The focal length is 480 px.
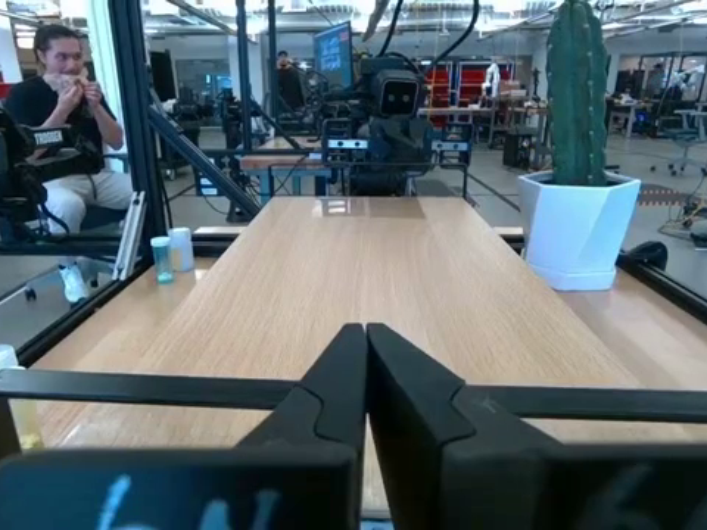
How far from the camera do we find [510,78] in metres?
3.771

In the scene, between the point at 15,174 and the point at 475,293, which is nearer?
the point at 475,293

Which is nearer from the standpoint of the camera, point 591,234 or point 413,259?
point 413,259

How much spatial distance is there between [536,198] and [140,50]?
592 millimetres

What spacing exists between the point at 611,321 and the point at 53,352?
0.609 metres

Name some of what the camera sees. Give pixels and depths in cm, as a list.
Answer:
- table (330, 280): 27.4 cm

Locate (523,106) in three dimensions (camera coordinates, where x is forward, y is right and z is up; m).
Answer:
(3.835, 1.340, 1.251)

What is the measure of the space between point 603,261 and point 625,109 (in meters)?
4.659

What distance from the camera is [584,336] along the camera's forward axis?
21.1 centimetres

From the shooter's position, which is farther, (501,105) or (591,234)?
(501,105)

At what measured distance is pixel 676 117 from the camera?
4.365m

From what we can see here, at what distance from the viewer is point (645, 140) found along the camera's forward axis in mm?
4755

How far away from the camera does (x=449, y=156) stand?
1.991 feet

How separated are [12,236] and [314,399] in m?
0.917

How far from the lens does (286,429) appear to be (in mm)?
60

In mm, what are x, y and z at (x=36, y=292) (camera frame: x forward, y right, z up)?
(2892, -1998, -172)

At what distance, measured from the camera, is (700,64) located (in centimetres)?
398.2

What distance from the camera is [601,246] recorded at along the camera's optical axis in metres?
0.623
